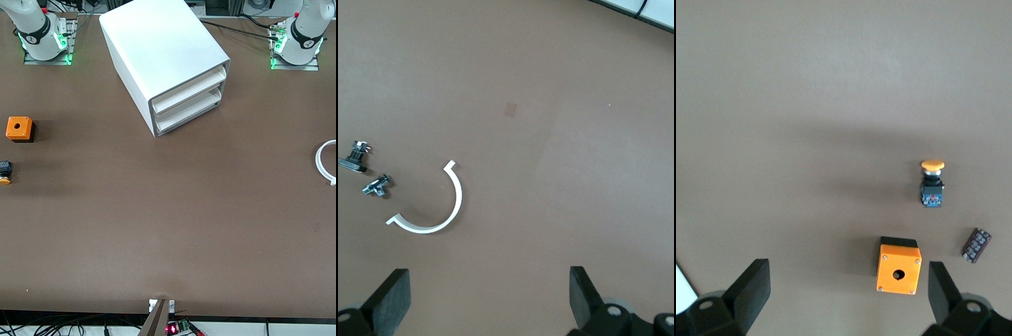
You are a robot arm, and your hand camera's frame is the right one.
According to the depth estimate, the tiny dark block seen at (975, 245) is 502 mm from the camera.
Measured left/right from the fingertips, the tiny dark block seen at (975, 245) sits 212 mm right.
